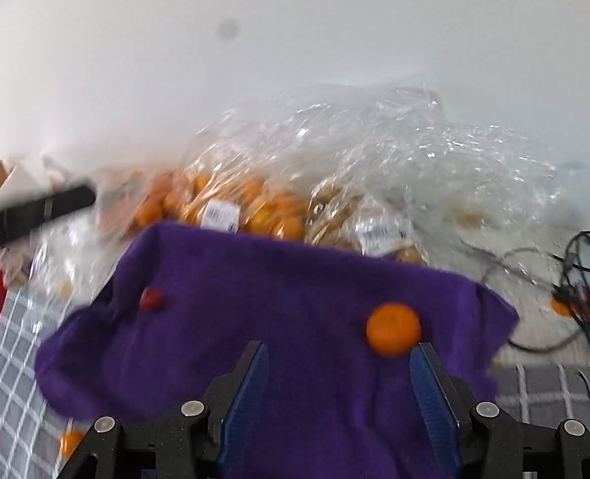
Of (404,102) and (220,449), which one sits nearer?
(220,449)

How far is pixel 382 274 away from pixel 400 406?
10.9cm

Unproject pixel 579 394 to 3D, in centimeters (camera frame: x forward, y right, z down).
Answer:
(14.8, 22.8, 12.2)

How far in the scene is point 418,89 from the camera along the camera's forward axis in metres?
0.294

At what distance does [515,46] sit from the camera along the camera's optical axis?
0.223 metres

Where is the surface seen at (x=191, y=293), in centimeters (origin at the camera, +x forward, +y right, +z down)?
(29.0, -10.2, 5.1)

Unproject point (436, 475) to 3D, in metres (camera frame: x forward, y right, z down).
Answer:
(0.127, 0.077, 0.136)

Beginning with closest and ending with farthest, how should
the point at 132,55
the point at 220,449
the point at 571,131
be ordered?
the point at 220,449
the point at 571,131
the point at 132,55

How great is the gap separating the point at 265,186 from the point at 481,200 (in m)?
0.235

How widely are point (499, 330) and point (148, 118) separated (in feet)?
1.699

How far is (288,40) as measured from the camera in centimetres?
30.2

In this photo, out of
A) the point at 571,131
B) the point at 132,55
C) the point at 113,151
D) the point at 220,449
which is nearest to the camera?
the point at 220,449

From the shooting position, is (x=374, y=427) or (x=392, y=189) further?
(x=392, y=189)

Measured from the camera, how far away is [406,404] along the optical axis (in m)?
0.185

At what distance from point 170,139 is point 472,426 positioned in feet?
1.588

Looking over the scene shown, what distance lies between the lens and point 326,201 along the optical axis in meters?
0.323

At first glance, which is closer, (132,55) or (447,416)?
(447,416)

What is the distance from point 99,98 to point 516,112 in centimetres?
60.5

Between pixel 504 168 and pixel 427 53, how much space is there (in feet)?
0.482

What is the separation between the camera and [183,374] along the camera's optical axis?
22.5 cm

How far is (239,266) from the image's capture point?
29.9 cm

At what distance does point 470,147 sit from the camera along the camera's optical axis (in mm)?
250

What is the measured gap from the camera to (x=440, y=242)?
272 mm
